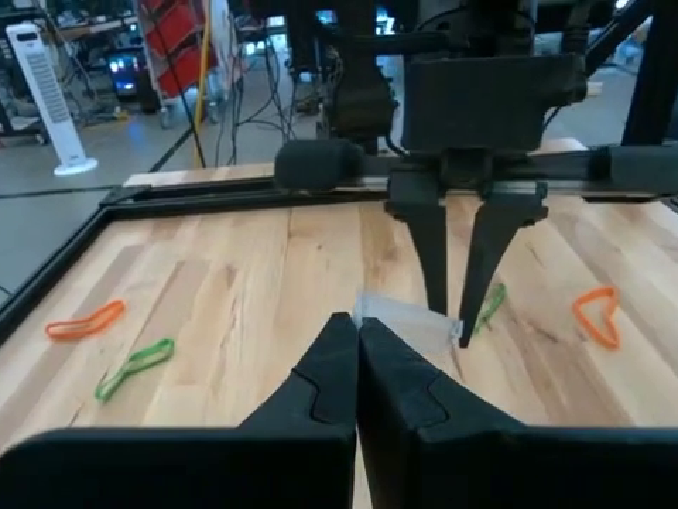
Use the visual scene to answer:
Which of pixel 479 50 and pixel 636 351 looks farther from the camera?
pixel 636 351

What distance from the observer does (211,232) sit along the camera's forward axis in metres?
0.601

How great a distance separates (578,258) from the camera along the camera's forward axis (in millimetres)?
487

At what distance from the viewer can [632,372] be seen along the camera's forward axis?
0.354m

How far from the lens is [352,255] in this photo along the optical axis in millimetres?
525

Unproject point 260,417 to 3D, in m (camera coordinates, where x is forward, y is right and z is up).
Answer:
(0.060, -0.010, -0.022)

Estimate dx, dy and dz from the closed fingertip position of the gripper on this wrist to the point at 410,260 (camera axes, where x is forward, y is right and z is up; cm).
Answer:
(39.5, 7.3, 1.3)

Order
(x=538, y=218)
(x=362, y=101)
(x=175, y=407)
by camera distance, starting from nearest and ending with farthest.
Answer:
(x=538, y=218)
(x=175, y=407)
(x=362, y=101)

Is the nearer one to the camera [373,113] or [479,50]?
[479,50]

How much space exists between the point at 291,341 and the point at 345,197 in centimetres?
28.6

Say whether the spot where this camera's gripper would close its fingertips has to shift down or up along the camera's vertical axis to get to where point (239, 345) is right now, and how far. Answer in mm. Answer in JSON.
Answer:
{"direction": "down", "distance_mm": 62}

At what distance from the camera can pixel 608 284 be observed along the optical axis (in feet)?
1.466

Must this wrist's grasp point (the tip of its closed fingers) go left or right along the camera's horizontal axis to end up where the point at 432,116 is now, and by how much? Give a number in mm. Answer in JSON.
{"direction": "right", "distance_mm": 33}

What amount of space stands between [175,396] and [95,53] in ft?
14.658

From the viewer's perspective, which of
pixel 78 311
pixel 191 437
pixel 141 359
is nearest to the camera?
pixel 191 437

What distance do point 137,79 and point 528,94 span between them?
423.1 cm

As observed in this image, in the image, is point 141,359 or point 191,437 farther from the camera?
point 141,359

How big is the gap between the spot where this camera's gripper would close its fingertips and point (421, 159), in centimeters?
13.4

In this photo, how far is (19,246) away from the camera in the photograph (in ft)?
7.297

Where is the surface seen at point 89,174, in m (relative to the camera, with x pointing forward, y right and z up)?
(3.065, -1.728, 0.553)

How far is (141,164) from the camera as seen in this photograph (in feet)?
10.335

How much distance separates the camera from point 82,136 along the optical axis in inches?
155.00

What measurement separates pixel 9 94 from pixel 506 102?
4.631 metres

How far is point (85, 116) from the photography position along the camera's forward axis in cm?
383.2

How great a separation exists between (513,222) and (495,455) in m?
0.189

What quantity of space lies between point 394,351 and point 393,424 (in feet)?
0.054

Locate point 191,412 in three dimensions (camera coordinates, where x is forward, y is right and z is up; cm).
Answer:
(34.8, -11.5, -12.3)
